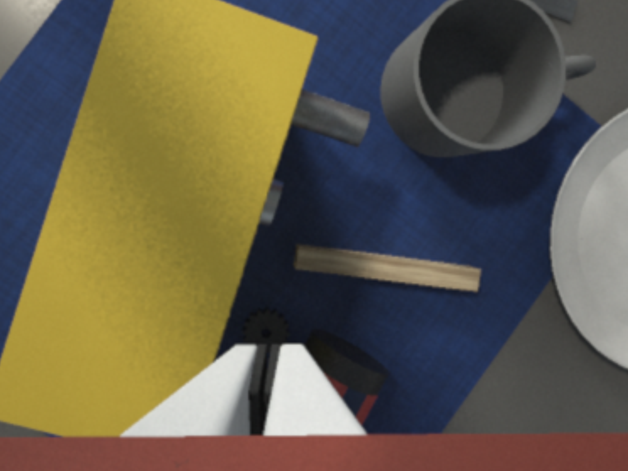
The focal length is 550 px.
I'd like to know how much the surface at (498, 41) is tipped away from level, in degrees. around 90 deg
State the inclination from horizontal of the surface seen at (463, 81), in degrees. around 0 deg
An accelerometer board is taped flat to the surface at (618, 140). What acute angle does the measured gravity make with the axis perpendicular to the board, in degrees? around 22 deg
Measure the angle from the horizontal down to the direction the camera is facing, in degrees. around 82 deg
